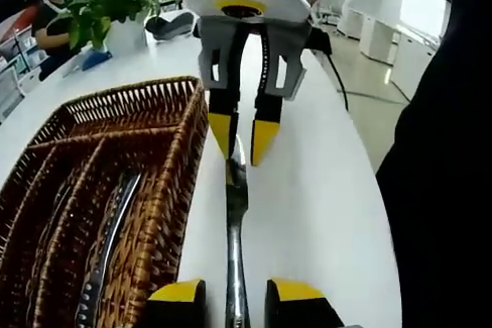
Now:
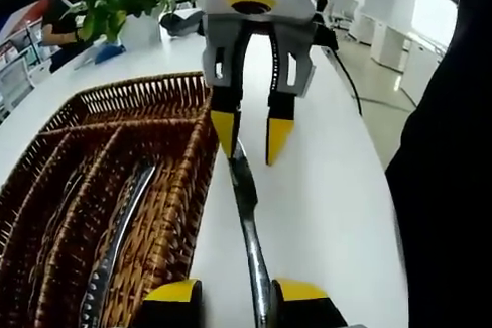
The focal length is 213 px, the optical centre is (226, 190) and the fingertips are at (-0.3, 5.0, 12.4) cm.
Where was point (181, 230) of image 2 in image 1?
[165, 241]
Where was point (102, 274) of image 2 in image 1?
[94, 284]
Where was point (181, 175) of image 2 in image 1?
[162, 186]
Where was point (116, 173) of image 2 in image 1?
[102, 184]
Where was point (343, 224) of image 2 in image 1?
[333, 226]
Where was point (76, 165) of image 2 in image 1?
[64, 177]
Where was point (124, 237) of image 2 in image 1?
[112, 248]
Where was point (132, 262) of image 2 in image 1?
[121, 273]
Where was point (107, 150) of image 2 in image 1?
[91, 163]
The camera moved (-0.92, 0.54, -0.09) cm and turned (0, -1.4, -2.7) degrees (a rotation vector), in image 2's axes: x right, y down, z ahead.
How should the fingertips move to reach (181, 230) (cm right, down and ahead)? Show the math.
Same point in image 1: (165, 241)
Lens distortion: too large to triangulate
Depth by eye ≈ 13.4 cm
Right of the camera = (x - centre x) * depth / focal length = (181 - 226) * 13.4 / 213 = -2.8 cm
Down from the camera = (y - centre y) * depth / focal length = (230 - 190) * 13.4 / 213 = 2.5 cm
From the fingertips = (right, down, depth) - fingertips = (-2.8, 2.5, 13.4) - (-0.3, 5.0, 12.4) = (-2.5, -2.5, 1.0) cm
If I closed now, would that point be between the fingertips? no
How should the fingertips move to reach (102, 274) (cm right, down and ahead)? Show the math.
Same point in image 1: (94, 284)
Lens distortion: too large to triangulate
Depth by eye ≈ 14.0 cm
Right of the camera ≈ -10.0 cm
Down from the camera ≈ 6.7 cm
From the fingertips = (right, down, depth) - fingertips = (-10.0, 6.7, 14.0) - (-0.3, 5.0, 12.4) = (-9.7, 1.7, 1.6) cm
If I closed now, would that point be between the fingertips? no
